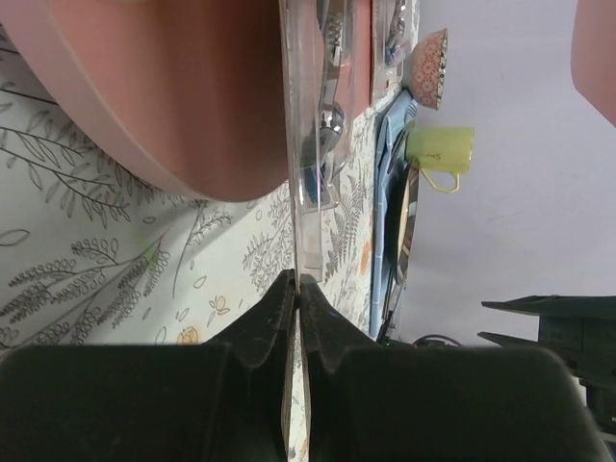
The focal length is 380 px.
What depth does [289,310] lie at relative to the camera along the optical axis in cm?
10.4

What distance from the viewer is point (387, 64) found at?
1.017ft

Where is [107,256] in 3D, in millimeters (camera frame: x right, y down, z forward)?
(-64, 7, 125)

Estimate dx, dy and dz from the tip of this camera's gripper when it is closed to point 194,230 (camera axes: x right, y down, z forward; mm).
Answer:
(-45, -20, 17)

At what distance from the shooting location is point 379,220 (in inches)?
20.33

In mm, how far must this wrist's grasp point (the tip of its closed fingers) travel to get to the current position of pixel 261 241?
80

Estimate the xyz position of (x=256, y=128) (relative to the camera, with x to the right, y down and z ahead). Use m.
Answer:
(-0.017, -0.041, 0.147)

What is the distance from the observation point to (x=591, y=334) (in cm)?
35.0

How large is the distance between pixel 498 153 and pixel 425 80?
311mm

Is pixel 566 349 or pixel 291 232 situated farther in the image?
pixel 566 349

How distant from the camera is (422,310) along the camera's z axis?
3.356 feet

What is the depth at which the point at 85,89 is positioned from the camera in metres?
0.08

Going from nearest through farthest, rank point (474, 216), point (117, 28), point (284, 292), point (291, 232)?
point (117, 28) < point (284, 292) < point (291, 232) < point (474, 216)

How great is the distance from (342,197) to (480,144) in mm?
535

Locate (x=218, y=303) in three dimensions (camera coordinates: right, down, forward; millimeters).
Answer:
(-42, 35, 191)

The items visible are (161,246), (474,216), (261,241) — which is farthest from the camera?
(474,216)

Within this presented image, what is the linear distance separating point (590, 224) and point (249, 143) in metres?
0.87

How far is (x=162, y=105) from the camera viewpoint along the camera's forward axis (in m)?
0.10

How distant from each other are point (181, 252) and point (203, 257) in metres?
0.02

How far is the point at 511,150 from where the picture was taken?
748 millimetres

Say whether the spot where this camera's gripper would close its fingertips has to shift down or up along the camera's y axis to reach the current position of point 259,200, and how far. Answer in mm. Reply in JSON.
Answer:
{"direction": "up", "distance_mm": 37}

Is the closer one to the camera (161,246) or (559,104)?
(161,246)

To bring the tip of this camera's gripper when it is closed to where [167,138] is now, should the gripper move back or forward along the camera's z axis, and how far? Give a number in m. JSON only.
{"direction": "back", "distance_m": 0.046}

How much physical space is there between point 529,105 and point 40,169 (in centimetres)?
81.3

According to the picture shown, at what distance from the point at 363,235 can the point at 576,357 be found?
249 millimetres

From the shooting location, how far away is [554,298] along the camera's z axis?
1.255 feet

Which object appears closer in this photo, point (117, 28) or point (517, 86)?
point (117, 28)
